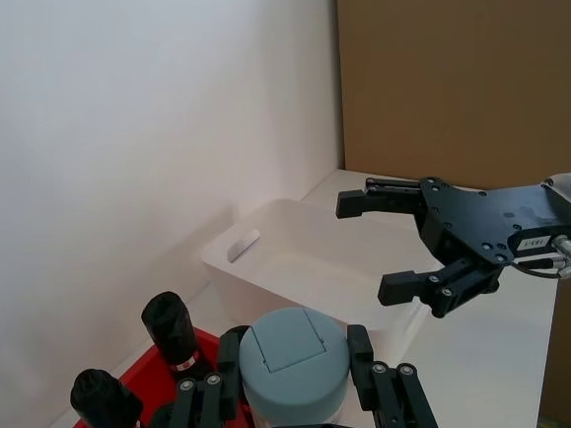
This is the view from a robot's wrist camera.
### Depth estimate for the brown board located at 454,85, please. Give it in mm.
766 millimetres

